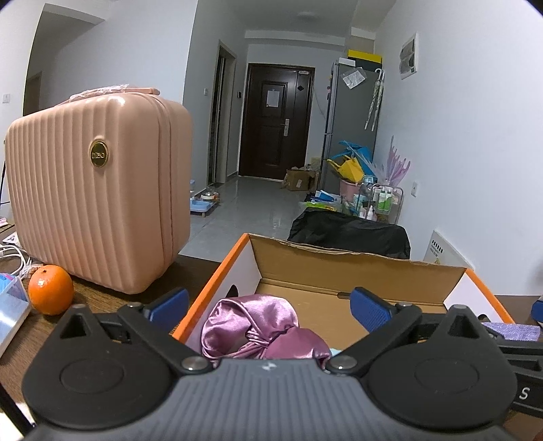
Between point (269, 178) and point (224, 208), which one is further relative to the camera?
point (269, 178)

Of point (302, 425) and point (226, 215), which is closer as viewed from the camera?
point (302, 425)

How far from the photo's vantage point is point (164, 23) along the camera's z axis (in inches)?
71.67

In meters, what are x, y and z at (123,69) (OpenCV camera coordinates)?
(-1.604, -1.729, 2.035)

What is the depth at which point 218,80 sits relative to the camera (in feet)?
10.057

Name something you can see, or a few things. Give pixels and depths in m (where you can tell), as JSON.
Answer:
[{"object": "dark wood table", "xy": [102, 299], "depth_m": 0.260}, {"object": "shiny purple cloth", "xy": [258, 326], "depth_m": 0.172}, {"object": "pink suitcase", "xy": [98, 210], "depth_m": 0.219}, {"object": "cardboard box", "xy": [339, 268], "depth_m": 0.317}, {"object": "orange", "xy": [51, 290]}, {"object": "dark door", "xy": [272, 122], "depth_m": 4.188}]

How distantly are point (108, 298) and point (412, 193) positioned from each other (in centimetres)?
169.3

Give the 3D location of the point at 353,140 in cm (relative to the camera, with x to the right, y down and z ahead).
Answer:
(88.8, -93.0, 251.7)

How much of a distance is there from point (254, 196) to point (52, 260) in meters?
3.174

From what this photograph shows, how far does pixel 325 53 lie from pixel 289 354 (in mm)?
4639

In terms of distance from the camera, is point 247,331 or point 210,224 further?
point 210,224

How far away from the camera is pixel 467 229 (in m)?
0.852

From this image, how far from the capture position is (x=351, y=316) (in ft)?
0.958

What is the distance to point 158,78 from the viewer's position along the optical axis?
6.788 feet

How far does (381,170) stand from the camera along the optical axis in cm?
220.0

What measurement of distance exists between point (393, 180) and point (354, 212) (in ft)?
1.422

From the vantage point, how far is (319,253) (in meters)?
0.316

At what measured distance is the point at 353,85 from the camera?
228.8 centimetres
